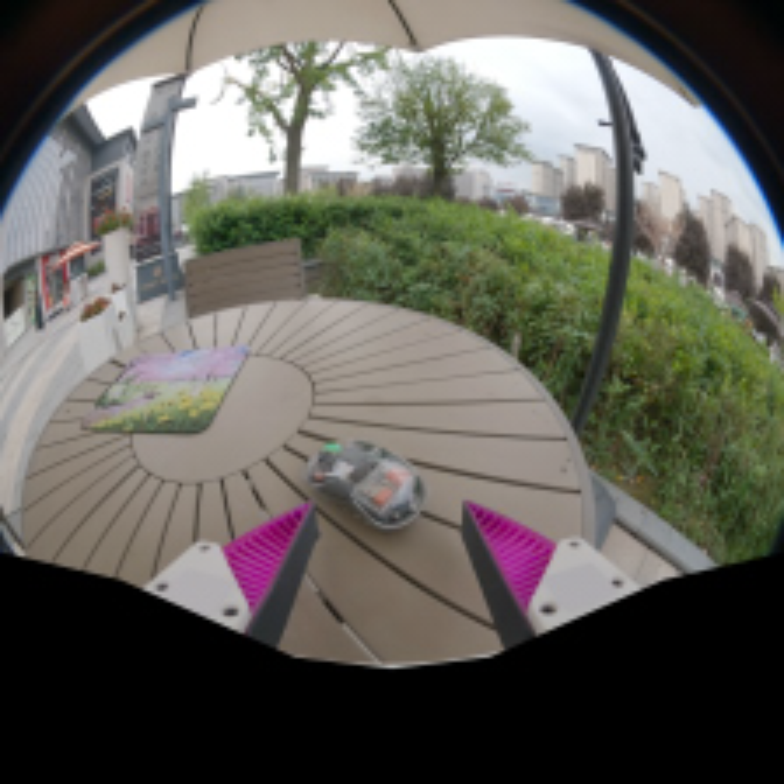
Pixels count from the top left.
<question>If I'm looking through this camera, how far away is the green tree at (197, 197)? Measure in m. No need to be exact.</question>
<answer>Looks like 3.39 m.</answer>
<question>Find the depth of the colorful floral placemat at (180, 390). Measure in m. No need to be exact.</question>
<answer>Estimated at 0.35 m.</answer>
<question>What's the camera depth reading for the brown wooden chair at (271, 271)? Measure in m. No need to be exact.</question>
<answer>Close to 1.07 m.</answer>
